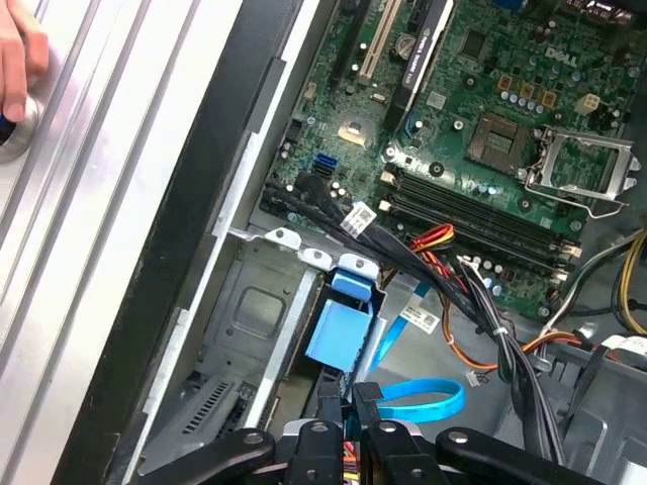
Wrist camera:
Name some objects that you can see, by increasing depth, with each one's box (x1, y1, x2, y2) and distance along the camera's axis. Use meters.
metal CPU socket bracket: [525, 127, 642, 219]; 0.309 m
green motherboard: [271, 0, 647, 319]; 0.315 m

